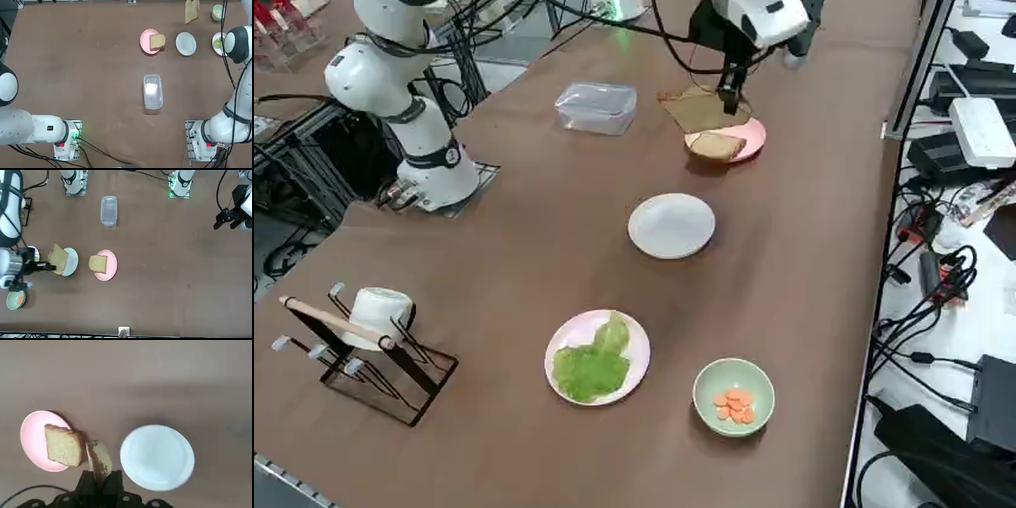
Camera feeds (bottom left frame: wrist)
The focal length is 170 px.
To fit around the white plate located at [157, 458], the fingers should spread 19 centimetres.
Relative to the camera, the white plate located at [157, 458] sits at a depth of 45 centimetres.
